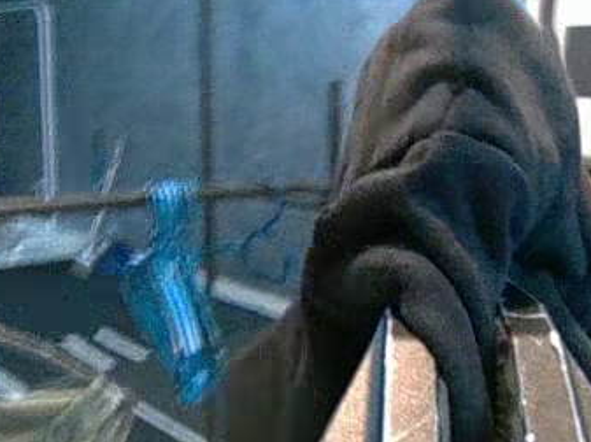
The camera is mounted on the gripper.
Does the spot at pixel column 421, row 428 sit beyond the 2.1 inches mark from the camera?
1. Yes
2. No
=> 1.
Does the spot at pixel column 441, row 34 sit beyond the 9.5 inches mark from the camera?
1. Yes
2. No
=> 2.
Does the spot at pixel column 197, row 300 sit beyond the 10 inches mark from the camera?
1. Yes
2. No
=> 1.
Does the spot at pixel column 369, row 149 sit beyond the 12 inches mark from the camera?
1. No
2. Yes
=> 1.
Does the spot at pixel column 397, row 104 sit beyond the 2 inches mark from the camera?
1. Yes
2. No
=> 1.
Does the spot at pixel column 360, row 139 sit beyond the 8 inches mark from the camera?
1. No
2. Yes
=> 1.
